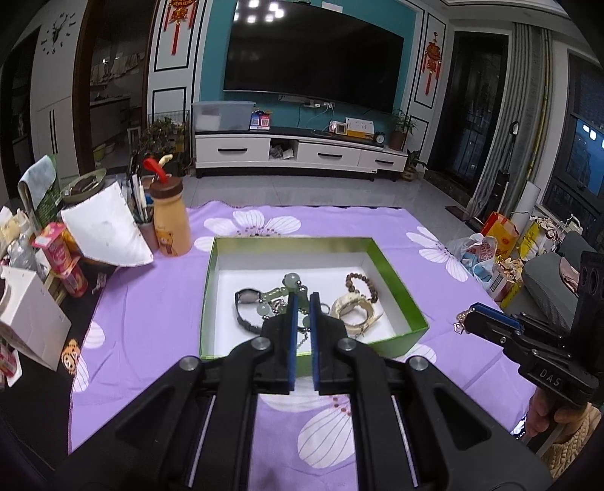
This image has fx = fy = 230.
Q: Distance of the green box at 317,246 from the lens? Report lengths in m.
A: 0.39 m from the camera.
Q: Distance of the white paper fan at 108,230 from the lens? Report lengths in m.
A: 0.32 m from the camera.
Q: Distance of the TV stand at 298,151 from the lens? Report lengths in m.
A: 1.85 m from the camera.
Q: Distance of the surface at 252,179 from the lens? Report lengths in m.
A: 1.85 m from the camera.
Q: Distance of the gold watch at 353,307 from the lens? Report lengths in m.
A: 0.35 m from the camera.
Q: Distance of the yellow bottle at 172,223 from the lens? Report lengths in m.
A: 0.36 m from the camera.
